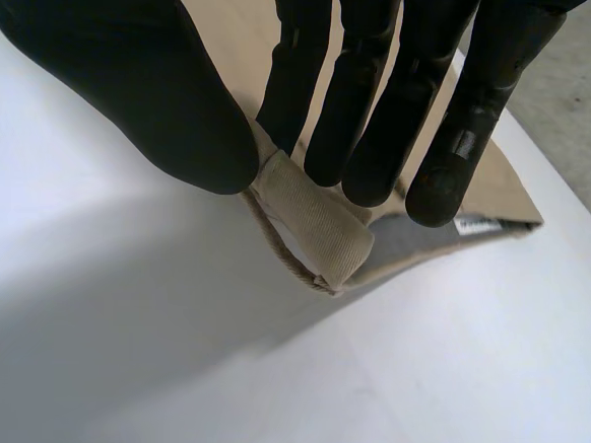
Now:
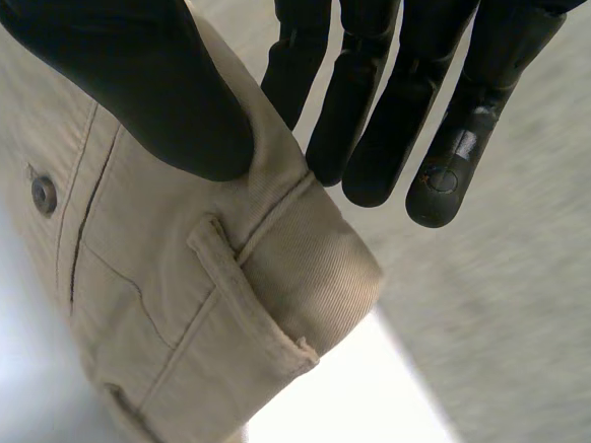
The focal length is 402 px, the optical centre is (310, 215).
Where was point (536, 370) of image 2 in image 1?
out of view
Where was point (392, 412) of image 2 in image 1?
out of view
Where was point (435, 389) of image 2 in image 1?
out of view
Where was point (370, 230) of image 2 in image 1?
[566, 86]
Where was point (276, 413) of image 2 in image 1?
[516, 301]
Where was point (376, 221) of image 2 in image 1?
[576, 72]
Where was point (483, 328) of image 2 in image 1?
out of view
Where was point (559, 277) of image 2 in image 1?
out of view
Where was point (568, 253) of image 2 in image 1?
out of view
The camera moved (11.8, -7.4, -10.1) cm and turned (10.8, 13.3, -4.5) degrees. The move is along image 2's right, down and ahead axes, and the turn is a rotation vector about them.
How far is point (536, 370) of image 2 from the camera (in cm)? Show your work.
Match in image 1: out of view, so can't triangulate
Estimated depth ≈ 63.3 cm
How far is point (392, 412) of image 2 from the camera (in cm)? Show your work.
Match in image 1: out of view, so can't triangulate
Estimated depth ≈ 60.0 cm
